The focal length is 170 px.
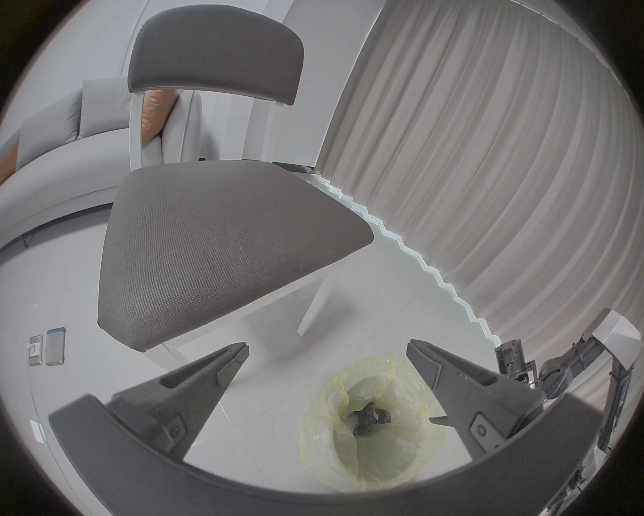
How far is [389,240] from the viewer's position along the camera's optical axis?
4.631 ft

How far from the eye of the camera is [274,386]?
418 mm

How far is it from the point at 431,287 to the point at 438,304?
156 mm

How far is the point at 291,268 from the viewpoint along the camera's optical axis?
17.5cm

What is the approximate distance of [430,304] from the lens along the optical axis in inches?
37.21

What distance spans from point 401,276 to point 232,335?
98.4 cm

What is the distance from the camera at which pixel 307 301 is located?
68.4 centimetres

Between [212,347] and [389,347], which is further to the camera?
[389,347]

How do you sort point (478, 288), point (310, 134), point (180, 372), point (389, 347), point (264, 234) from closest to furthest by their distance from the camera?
point (180, 372)
point (264, 234)
point (389, 347)
point (478, 288)
point (310, 134)

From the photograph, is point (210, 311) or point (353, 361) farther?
point (353, 361)

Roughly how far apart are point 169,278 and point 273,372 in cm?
46.3

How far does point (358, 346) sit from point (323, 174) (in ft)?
6.103

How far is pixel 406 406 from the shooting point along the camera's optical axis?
0.969ft

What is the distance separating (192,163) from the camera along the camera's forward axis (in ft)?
0.910

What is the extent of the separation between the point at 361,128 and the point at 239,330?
1.863m

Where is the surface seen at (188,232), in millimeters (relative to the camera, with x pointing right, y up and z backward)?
(-138, 27, -152)

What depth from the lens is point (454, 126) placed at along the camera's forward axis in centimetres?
85.9

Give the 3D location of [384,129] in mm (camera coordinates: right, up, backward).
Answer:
(560, 1153, -1274)

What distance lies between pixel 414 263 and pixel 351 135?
134.8cm

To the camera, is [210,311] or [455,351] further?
[455,351]

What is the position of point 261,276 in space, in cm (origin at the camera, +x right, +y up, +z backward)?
(-5.5, -1.6, -15.4)

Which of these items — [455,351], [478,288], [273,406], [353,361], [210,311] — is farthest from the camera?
[478,288]

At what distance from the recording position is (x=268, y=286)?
0.159 m
